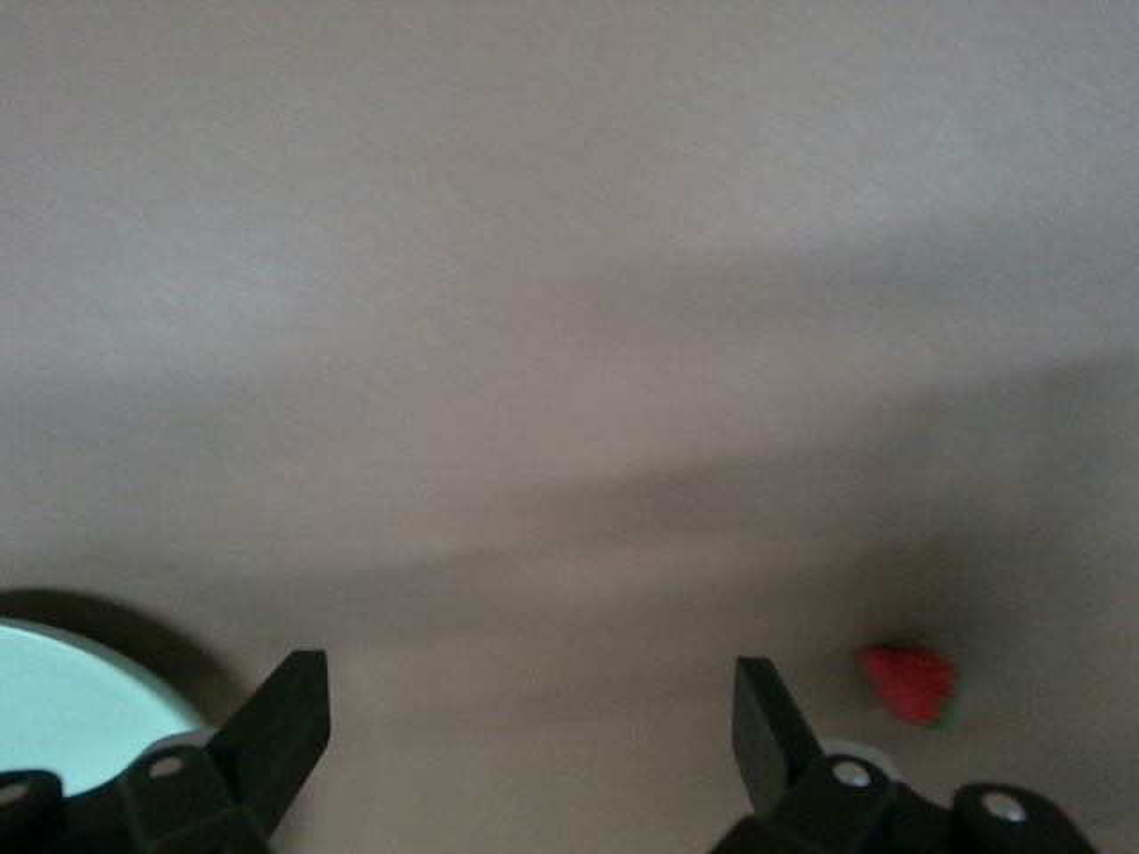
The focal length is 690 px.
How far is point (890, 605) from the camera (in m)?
0.288
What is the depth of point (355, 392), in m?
0.260
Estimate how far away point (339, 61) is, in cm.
23.4
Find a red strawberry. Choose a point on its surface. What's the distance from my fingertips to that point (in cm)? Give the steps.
Where the fingertips would meet: at (531, 695), depth ~ 16.4 cm
Red strawberry: at (912, 676), depth ~ 27.3 cm
Ahead = object depth - fingertip depth = 27.3 - 16.4 = 10.9 cm
Right of the fingertips ~ 14.5 cm
Down from the fingertips ~ 3.4 cm
Distance = sqrt(ahead**2 + right**2 + down**2) = sqrt(10.9**2 + 14.5**2 + 3.4**2) = 18.5 cm
